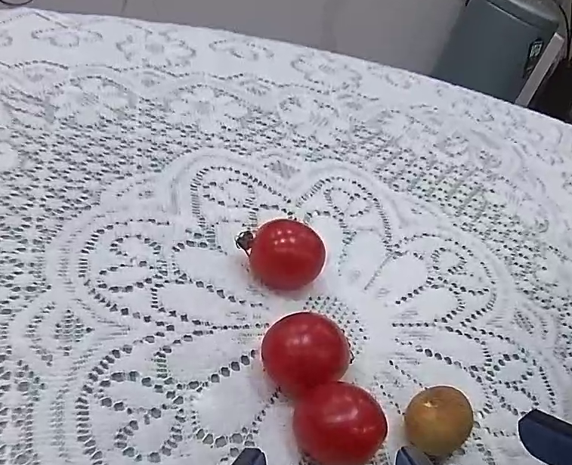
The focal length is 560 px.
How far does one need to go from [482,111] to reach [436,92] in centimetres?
4.8

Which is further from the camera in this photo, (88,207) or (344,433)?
(88,207)

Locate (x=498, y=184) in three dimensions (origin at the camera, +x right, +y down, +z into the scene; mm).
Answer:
(154, -39, 395)

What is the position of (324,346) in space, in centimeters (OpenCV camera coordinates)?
(1.4, 4.1, 19.9)

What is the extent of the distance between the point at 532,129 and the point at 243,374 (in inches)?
16.81

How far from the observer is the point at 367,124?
402 mm

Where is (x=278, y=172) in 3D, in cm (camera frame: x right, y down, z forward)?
(-0.4, -3.4, 32.0)

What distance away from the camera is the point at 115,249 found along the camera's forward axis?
0.242m

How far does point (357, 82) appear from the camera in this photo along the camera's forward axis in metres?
0.455

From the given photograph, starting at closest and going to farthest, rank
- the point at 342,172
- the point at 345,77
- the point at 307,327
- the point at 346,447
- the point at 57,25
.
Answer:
the point at 346,447 < the point at 307,327 < the point at 342,172 < the point at 57,25 < the point at 345,77

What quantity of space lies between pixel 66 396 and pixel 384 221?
0.649 feet

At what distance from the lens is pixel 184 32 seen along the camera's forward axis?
0.444 m

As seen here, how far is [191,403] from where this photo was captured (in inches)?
7.68

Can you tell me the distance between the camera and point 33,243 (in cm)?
23.2

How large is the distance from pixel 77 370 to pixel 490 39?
57.54 inches

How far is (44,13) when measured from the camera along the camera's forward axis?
418 millimetres

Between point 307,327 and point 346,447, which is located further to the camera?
point 307,327

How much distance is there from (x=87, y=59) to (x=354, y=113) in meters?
0.197

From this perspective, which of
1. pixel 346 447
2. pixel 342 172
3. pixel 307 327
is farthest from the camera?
pixel 342 172

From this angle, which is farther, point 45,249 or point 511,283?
point 511,283

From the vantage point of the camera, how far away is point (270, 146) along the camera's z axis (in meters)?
0.340

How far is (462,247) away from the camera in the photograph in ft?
1.043

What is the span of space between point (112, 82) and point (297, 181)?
0.146m
